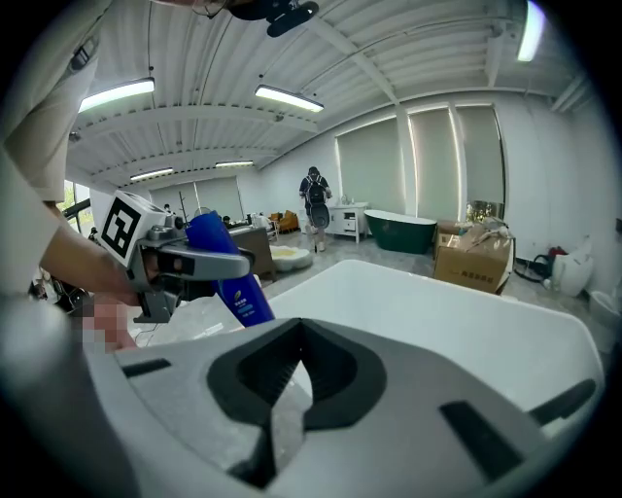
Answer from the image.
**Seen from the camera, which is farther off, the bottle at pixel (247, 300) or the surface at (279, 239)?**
The surface at (279, 239).

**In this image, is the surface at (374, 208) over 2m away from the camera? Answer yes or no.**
Yes.

